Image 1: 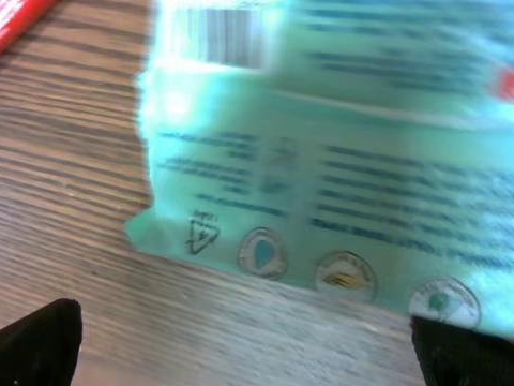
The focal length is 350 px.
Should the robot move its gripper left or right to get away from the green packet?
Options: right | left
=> left
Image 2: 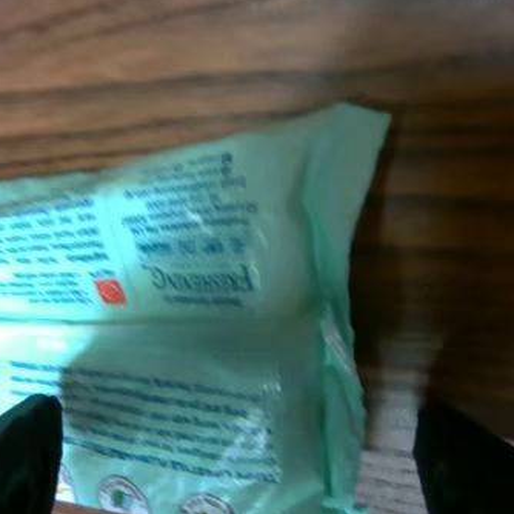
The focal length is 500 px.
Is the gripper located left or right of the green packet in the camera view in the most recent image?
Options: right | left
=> right
